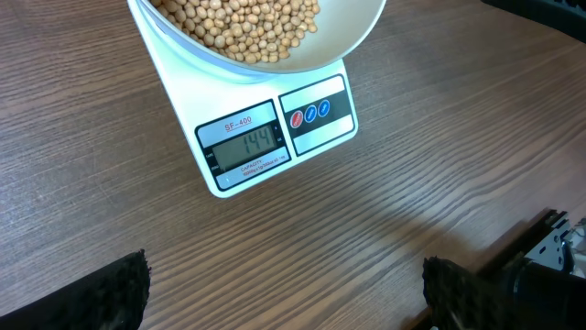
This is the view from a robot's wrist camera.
Determine the length of the display. Round it. Say it as you would aloud.

five centimetres

For my lab report, what is the width of the display? Round it. Say it as you would aloud.

two centimetres

Report the depth value at the display. Round it. Say it as you would aloud.

twenty-four centimetres

The scale — depth? Round it. Say it as you would aloud.

twenty-four centimetres

